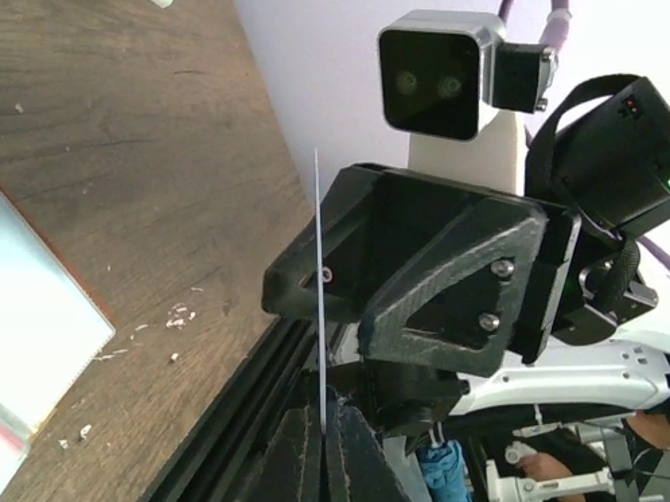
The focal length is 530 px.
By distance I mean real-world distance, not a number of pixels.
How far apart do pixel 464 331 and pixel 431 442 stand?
0.72 metres

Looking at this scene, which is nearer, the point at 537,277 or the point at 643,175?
the point at 537,277

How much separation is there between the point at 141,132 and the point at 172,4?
0.18 m

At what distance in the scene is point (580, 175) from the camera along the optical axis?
0.816 feet

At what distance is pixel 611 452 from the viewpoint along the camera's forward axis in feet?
2.55

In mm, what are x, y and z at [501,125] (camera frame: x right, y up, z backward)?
(63, 47, -200)

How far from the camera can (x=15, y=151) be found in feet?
0.91

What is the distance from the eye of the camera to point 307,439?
0.08m

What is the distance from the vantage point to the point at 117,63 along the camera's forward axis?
391 mm

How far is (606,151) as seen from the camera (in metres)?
0.24

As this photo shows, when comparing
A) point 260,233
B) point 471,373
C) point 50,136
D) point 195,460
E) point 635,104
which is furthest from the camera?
point 260,233

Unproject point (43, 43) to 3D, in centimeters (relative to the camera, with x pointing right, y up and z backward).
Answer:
(-18.3, 13.0, -32.2)

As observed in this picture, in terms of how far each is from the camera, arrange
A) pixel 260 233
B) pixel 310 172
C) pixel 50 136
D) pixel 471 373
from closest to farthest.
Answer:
pixel 471 373, pixel 50 136, pixel 260 233, pixel 310 172

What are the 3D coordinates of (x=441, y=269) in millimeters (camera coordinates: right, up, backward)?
(33, -6, -166)

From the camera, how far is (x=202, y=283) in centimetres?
41.9

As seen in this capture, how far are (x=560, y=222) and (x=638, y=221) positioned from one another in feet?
0.29

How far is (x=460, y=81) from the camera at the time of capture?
18.9cm

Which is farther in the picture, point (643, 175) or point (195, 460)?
point (195, 460)

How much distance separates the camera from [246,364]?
44.9cm

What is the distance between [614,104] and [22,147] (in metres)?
0.30

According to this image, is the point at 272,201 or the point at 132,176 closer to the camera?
the point at 132,176

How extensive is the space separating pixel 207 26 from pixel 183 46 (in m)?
0.09

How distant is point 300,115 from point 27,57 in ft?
1.54
